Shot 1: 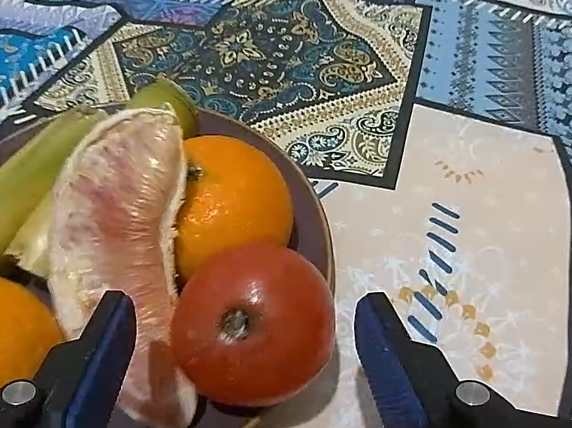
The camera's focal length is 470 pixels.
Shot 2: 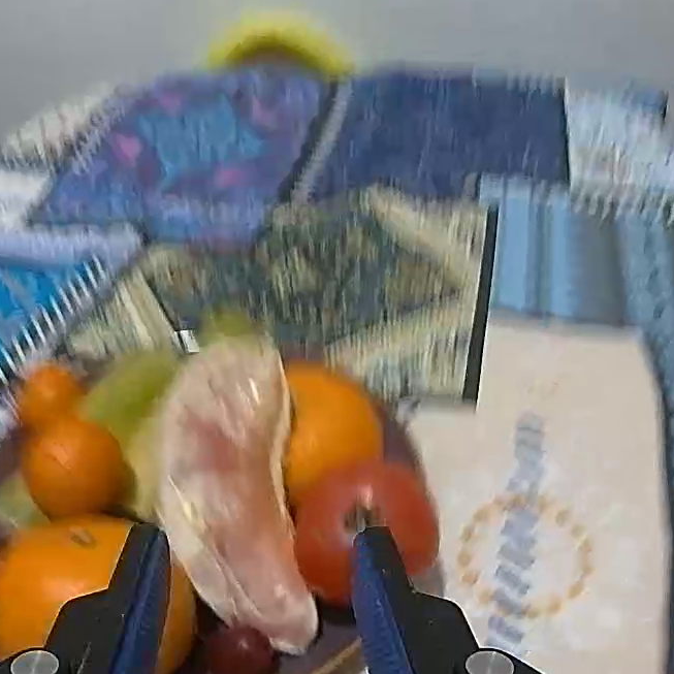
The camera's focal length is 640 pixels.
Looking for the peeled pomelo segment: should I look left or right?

left

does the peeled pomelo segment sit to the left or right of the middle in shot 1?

left

